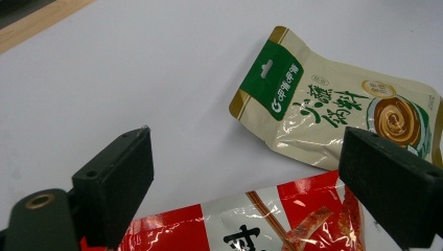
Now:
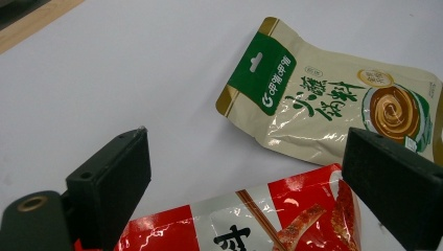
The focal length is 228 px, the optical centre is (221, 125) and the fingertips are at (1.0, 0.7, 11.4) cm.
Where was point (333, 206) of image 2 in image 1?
[340, 209]
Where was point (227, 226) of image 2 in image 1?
[237, 225]
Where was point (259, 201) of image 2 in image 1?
[268, 202]
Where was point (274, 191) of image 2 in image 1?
[283, 193]
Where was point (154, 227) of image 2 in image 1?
[164, 225]
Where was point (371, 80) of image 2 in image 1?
[375, 90]
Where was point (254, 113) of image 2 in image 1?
[264, 118]
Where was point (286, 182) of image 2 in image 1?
[295, 185]
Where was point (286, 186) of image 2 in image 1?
[295, 189]
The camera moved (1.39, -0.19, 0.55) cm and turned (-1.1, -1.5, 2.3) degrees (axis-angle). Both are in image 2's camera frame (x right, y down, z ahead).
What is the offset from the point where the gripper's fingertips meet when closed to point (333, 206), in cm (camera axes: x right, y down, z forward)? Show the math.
Match in image 1: (340, 209)
Lens distortion: small
Corrected for the turn = (340, 209) rotated by (1.1, 1.5, -2.3) degrees = (350, 200)
Shift in x = 350 − 333 = 17 px
Pixels from centre = 350 − 221 = 129 px
Depth = (focal length × move right − pixels from centre × move ahead) ÷ shift = (228 × 1.39 − 129 × 0.55) ÷ 17 = (316.92 − 70.95) ÷ 17 = 245.97 ÷ 17 = 14.5 cm
Right of the camera = (x − centre x) × depth ÷ focal length = (333 − 221) × 14.5 ÷ 228 = 7.1 cm
Down from the camera = (y − centre y) × depth ÷ focal length = (206 − 125) × 14.5 ÷ 228 = 5.2 cm
From the fingertips = (right, down, depth) − fingertips = (7.1, 5.2, 14.5) − (1.0, 0.7, 11.4) = (6.1, 4.5, 3.1) cm
If I closed now, would that point be between the fingertips? no
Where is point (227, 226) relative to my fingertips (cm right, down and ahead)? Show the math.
Match in image 1: (237, 225)
Lens distortion: small
Corrected for the turn = (237, 225) rotated by (1.1, 1.5, -2.3) degrees = (247, 219)
Shift in x = 247 − 227 = 20 px
Pixels from centre = 247 − 221 = 26 px
Depth = (focal length × move right − pixels from centre × move ahead) ÷ shift = (228 × 1.39 − 26 × 0.55) ÷ 20 = (316.92 − 14.3) ÷ 20 = 302.62 ÷ 20 = 15.1 cm
Right of the camera = (x − centre x) × depth ÷ focal length = (227 − 221) × 15.1 ÷ 228 = 0.4 cm
Down from the camera = (y − centre y) × depth ÷ focal length = (226 − 125) × 15.1 ÷ 228 = 6.7 cm
From the fingertips = (right, down, depth) − fingertips = (0.4, 6.7, 15.1) − (1.0, 0.7, 11.4) = (-0.6, 6.0, 3.7) cm
If I closed now, would that point be between the fingertips? no
